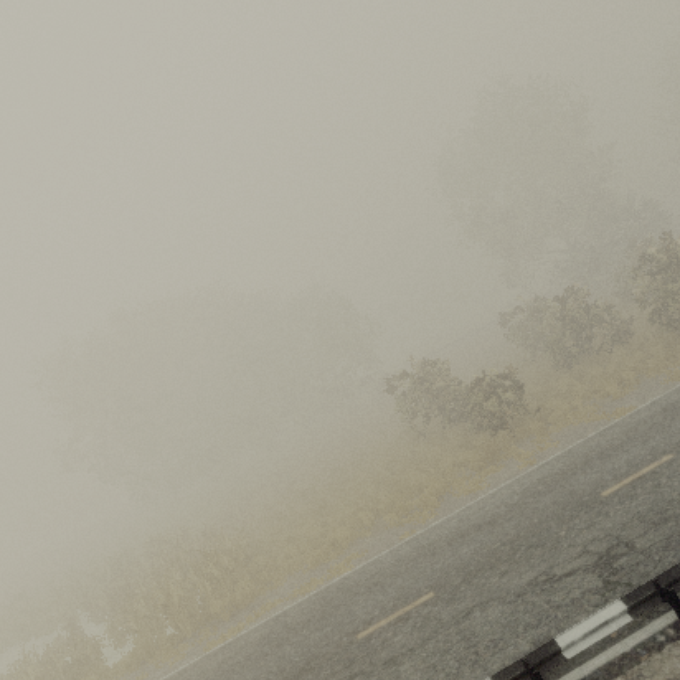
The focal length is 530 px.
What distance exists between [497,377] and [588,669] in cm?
1286

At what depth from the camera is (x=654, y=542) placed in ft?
30.9

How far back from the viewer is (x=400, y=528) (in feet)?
52.2

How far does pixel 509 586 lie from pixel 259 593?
29.1 ft

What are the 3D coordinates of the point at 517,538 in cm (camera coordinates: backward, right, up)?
(-1148, 361, -419)

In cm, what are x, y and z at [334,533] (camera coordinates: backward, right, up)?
(-1641, -28, -610)

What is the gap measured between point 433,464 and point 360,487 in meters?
2.99

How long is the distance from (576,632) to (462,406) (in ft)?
54.1

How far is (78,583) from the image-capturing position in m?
25.4

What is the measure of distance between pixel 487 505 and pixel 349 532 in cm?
486

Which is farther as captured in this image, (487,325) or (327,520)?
(487,325)

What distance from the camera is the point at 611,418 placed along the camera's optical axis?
16763 millimetres

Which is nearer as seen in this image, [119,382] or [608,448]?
[608,448]

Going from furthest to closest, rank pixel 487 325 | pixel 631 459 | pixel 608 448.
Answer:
pixel 487 325 → pixel 608 448 → pixel 631 459

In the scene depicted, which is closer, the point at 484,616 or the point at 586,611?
the point at 586,611

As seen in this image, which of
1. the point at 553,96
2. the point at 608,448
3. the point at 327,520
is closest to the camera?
the point at 608,448

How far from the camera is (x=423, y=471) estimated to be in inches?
806

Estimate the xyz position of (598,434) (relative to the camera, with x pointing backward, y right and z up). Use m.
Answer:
(-15.42, 6.92, -2.66)

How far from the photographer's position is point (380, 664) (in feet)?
30.4

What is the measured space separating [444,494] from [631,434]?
544cm

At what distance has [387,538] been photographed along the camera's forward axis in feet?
51.3
